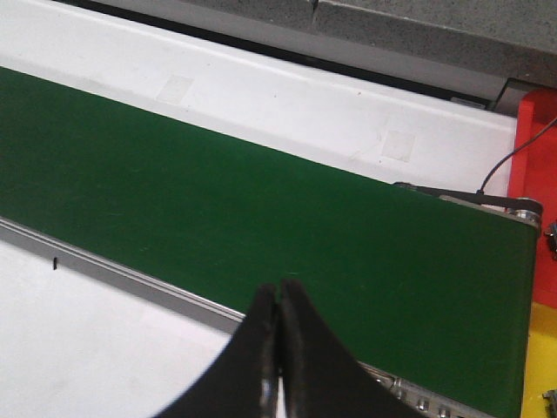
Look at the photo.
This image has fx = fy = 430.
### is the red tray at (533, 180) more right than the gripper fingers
Yep

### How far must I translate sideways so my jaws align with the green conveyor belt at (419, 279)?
Right by 10.1 cm

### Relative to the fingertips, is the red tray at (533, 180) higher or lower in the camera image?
Higher

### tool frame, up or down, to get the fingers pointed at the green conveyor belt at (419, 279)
Down

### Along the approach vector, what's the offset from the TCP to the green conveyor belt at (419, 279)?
17.8 cm

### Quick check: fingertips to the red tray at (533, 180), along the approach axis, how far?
32.1 cm

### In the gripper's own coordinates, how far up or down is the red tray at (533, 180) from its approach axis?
Down by 6.6 cm

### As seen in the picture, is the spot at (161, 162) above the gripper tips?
Yep

